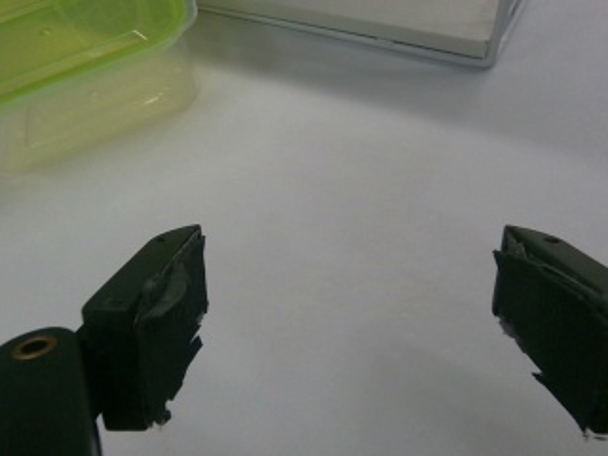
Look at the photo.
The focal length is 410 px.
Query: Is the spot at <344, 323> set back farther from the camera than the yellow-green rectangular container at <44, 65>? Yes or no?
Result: no
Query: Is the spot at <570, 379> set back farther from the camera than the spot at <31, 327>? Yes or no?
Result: no
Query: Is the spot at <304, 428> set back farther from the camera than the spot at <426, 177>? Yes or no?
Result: no
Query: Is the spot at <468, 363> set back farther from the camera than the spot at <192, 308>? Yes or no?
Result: yes
